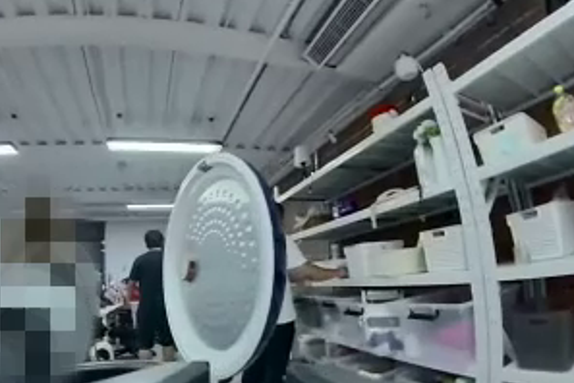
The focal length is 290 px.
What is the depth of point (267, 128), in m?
3.50
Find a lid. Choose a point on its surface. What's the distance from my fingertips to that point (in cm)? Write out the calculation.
Where the fingertips would meet: pixel (228, 360), depth ≈ 10.7 cm
Lid: pixel (225, 269), depth ≈ 33.2 cm
Ahead = object depth - fingertip depth = 33.2 - 10.7 = 22.5 cm
Right of the fingertips ≈ -1.8 cm
Down from the fingertips ≈ 0.0 cm
Distance = sqrt(ahead^2 + right^2 + down^2) = sqrt(22.5^2 + (-1.8)^2 + 0.0^2) = 22.6 cm
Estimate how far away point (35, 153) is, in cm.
330.9
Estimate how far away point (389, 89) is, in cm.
212.9
